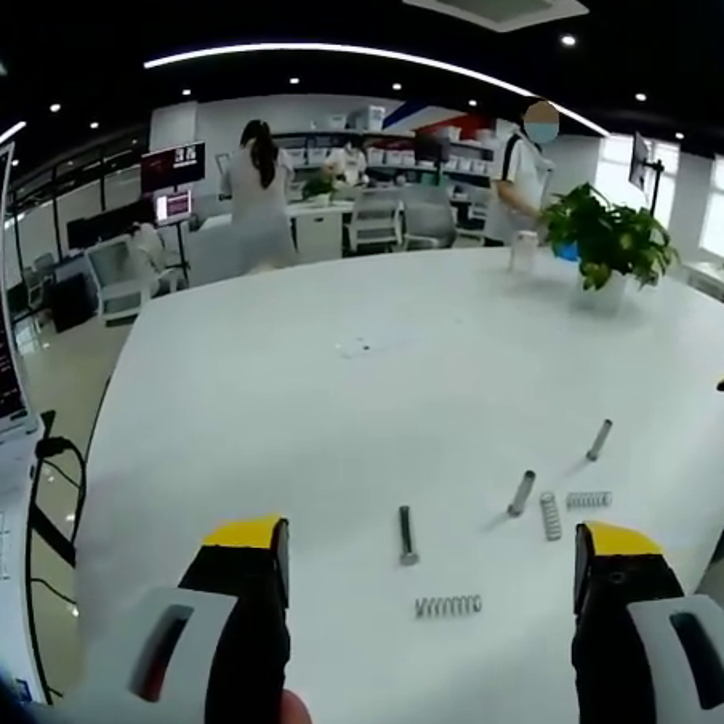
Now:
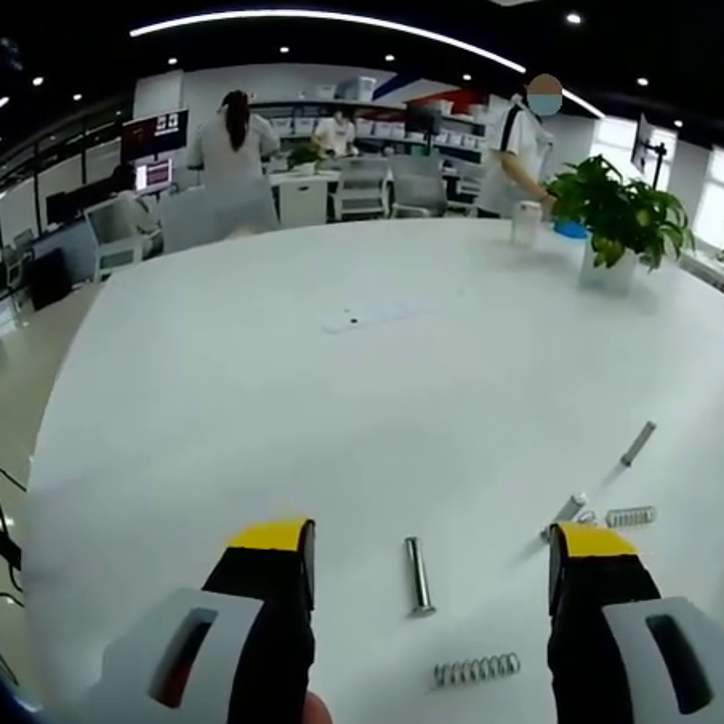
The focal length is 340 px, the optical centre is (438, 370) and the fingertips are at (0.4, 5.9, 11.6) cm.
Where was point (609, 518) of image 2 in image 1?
[569, 499]
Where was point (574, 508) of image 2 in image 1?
[528, 483]
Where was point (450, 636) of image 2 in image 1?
[430, 579]
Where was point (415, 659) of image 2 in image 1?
[402, 594]
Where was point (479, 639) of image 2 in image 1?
[453, 582]
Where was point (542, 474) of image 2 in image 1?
[515, 464]
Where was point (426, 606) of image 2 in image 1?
[412, 555]
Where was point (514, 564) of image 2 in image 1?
[485, 528]
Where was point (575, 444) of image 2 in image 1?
[547, 441]
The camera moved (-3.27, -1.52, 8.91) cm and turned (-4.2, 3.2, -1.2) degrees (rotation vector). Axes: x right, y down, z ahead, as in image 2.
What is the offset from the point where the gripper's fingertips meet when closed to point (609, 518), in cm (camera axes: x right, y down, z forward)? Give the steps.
Same point in image 1: (569, 499)
Lens distortion: too large to triangulate
Estimated depth ≈ 25.3 cm
Right of the camera ≈ 15.1 cm
Down from the camera ≈ 13.1 cm
From the fingertips = (right, down, depth) - fingertips = (15.1, 13.1, 25.3) - (0.4, 5.9, 11.6) = (14.7, 7.2, 13.7) cm
Between the fingers? no
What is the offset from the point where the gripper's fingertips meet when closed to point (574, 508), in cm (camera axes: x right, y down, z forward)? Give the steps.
Same point in image 1: (528, 483)
Lens distortion: too large to triangulate
Estimated depth ≈ 21.0 cm
Right of the camera ≈ 9.4 cm
Down from the camera ≈ 9.6 cm
From the fingertips = (right, down, depth) - fingertips = (9.4, 9.6, 21.0) - (0.4, 5.9, 11.6) = (9.0, 3.7, 9.4) cm
Between the fingers? no
